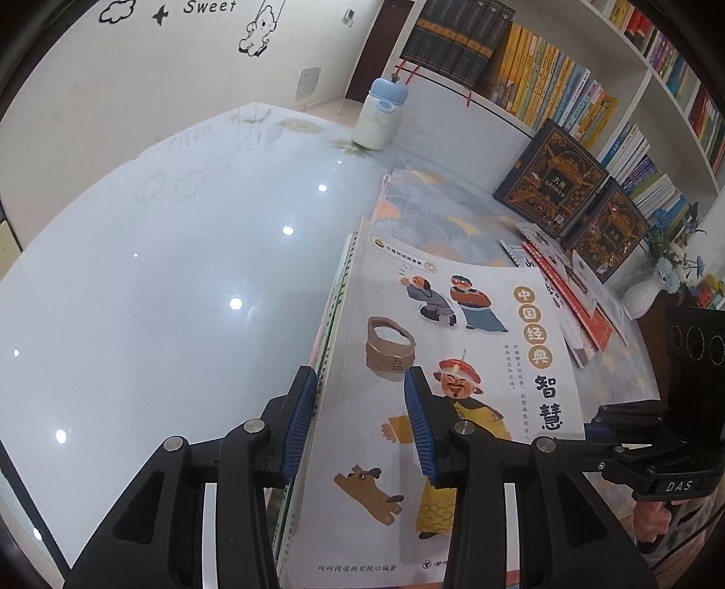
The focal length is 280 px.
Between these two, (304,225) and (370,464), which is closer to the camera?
(370,464)

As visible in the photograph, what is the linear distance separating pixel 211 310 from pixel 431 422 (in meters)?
0.164

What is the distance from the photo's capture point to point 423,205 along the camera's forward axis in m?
0.359

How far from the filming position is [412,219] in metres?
0.321

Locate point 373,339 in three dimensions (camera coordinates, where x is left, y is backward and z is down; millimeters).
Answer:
(-7, -146, 19)

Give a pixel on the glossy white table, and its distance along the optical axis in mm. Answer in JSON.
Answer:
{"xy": [158, 295], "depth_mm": 168}

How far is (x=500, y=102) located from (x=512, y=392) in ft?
1.953

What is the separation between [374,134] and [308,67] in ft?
8.654

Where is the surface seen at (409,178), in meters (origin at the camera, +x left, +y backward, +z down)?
(-0.081, -0.416, -0.202)

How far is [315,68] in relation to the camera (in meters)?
2.123

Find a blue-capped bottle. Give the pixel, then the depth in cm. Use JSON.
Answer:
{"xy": [380, 113], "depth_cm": 38.6}

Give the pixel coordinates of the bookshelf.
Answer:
(566, 91)

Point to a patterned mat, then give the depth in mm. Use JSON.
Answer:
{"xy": [453, 218], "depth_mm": 369}

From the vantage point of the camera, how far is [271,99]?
71.17 inches

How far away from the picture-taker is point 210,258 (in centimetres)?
20.4

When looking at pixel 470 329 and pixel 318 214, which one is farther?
pixel 318 214

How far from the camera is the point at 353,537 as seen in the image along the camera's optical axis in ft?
0.279

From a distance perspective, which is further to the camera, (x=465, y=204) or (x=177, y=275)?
(x=465, y=204)

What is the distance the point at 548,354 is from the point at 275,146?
1.398 ft

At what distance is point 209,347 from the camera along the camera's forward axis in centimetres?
16.2

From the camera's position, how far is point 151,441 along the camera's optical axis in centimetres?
11.2
